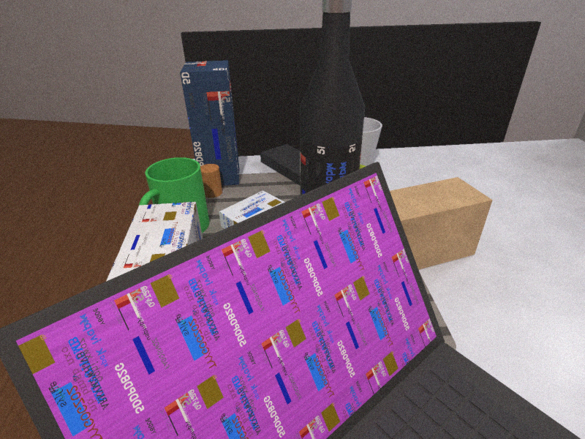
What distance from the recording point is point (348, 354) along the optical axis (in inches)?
12.43

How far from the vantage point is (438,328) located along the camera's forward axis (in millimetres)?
377

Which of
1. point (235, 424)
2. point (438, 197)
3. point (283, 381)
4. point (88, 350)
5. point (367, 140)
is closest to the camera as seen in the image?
point (88, 350)

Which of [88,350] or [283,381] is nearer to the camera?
[88,350]

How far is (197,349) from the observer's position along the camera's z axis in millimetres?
252

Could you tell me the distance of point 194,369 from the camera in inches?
9.81

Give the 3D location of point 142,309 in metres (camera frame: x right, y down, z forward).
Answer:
(-0.093, 0.056, 0.237)

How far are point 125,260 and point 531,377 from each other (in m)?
0.399

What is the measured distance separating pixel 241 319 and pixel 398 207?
0.253 metres

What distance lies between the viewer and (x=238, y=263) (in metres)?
0.273

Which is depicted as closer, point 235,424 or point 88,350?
point 88,350

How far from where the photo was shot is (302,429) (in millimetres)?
286

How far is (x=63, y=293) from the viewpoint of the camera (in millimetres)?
1672

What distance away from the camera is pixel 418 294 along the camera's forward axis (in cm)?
36.7

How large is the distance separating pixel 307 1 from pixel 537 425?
280.9 centimetres

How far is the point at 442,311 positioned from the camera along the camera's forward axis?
42.8 centimetres

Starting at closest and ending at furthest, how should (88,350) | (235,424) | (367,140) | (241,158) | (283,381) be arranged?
1. (88,350)
2. (235,424)
3. (283,381)
4. (367,140)
5. (241,158)

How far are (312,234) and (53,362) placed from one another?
0.191m

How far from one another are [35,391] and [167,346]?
0.233 feet

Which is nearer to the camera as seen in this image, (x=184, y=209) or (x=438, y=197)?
(x=184, y=209)

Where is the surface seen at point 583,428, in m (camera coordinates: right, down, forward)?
(0.245, 0.176, 0.320)

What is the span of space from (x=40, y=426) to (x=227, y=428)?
0.110m

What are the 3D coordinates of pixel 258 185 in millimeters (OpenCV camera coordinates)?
(-60, -60, 672)
